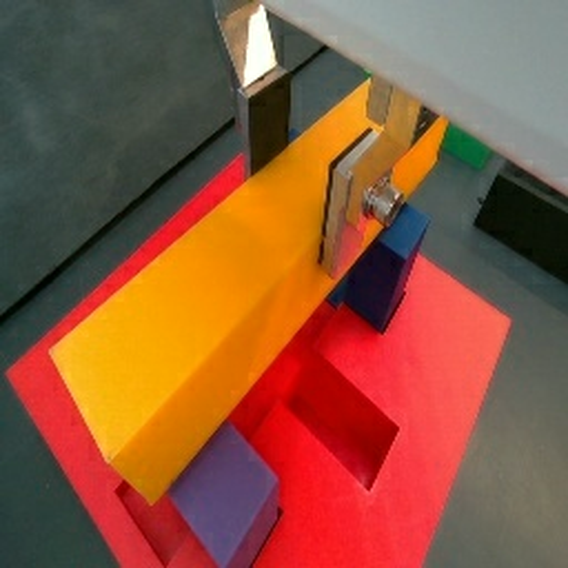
[INFO] viewer distance to the point at x=89, y=387 (cm): 9.7
[INFO] which nearer the point at x=54, y=158 vs the point at x=396, y=464: point at x=396, y=464
[INFO] nearest pick (the point at x=14, y=265, the point at x=194, y=280): point at x=194, y=280
[INFO] est. distance the point at x=54, y=158 to the point at x=438, y=482 (cm): 35.3
[INFO] the point at x=424, y=464 depth (cm): 18.8
[INFO] lens-to-point at x=438, y=482 distance (cm): 18.4
[INFO] measured distance the point at x=396, y=464 to the point at x=14, y=265 (cm): 31.7
